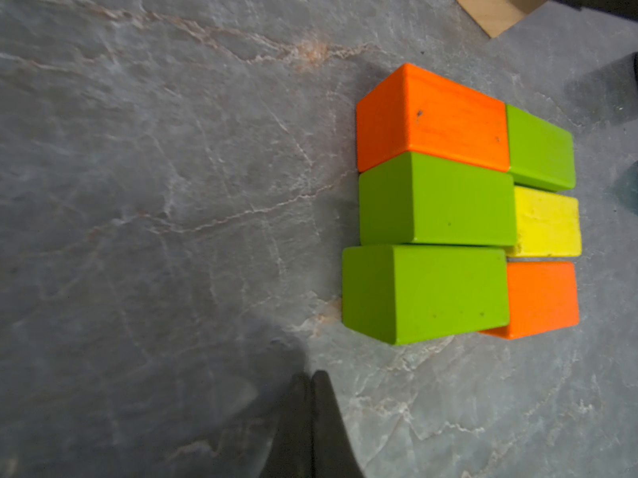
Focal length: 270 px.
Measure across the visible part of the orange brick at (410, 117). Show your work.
Physical size ≈ 6.4 cm
Edges: (356, 117), (506, 117)
Size in pixels = 506 - 356 = 150 px
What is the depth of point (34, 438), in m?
0.068
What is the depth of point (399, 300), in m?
0.084
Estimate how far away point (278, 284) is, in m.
0.098
